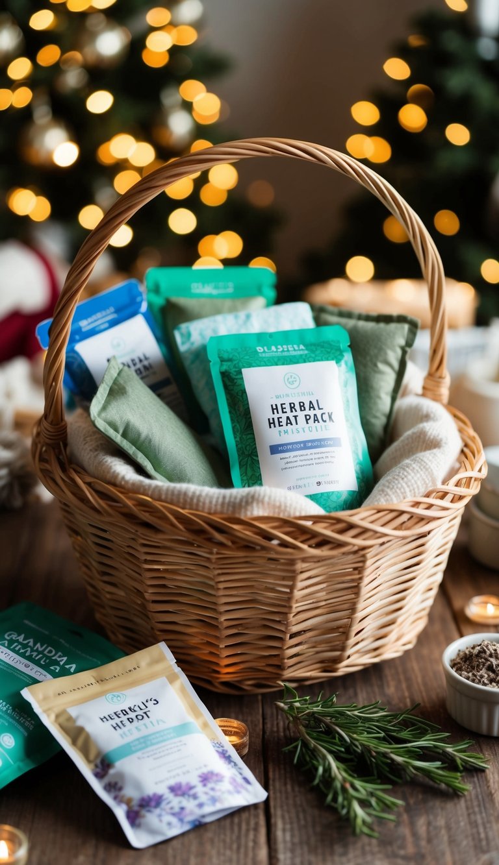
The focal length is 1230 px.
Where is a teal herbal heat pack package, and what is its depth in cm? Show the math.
Location: (293, 413)
Edges: (248, 334), (347, 509)
Size in pixels = sqrt((347 - 248)^2 + (509 - 334)^2) = 201 px
Real size ≈ 15.1 cm
Depth = focal length * real size / size in pixels = 1230 * 15.1 / 201 = 92.4 cm
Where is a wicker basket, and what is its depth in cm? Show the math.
Location: (255, 562)
Edges: (190, 156), (285, 679)
Size in pixels = sqrt((285 - 190)^2 + (679 - 156)^2) = 532 px
Real size ≈ 37.1 cm
Depth = focal length * real size / size in pixels = 1230 * 37.1 / 532 = 85.8 cm
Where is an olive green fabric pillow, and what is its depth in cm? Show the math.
Location: (374, 364)
Edges: (368, 312), (376, 459)
Size in pixels = sqrt((376 - 368)^2 + (459 - 312)^2) = 147 px
Real size ≈ 12.1 cm
Depth = focal length * real size / size in pixels = 1230 * 12.1 / 147 = 101.2 cm
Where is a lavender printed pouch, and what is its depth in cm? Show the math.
Location: (147, 745)
Edges: (63, 677), (228, 812)
Size in pixels = sqrt((228 - 63)^2 + (812 - 677)^2) = 213 px
Real size ≈ 13.7 cm
Depth = focal length * real size / size in pixels = 1230 * 13.7 / 213 = 79.1 cm
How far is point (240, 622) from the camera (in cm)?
84.5
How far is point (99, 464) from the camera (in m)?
0.881
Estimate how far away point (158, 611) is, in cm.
87.0
